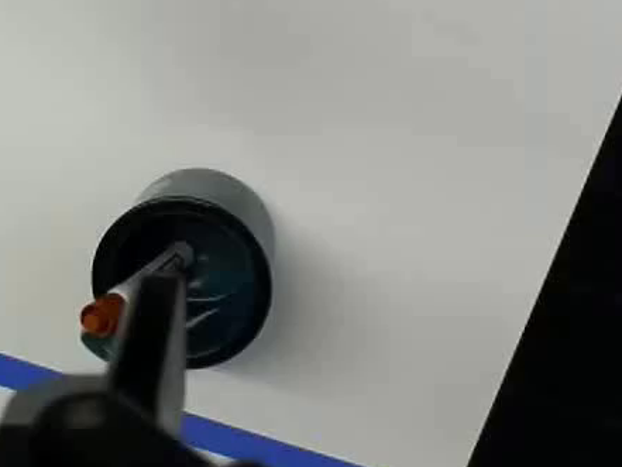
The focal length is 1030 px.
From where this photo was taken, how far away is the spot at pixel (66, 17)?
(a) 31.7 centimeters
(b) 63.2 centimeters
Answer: b
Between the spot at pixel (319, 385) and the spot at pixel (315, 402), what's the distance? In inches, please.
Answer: 0.5 inches
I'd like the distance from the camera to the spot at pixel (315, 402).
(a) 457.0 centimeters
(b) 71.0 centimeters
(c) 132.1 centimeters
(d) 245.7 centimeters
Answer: b
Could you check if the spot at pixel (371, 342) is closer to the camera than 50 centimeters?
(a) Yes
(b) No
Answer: b
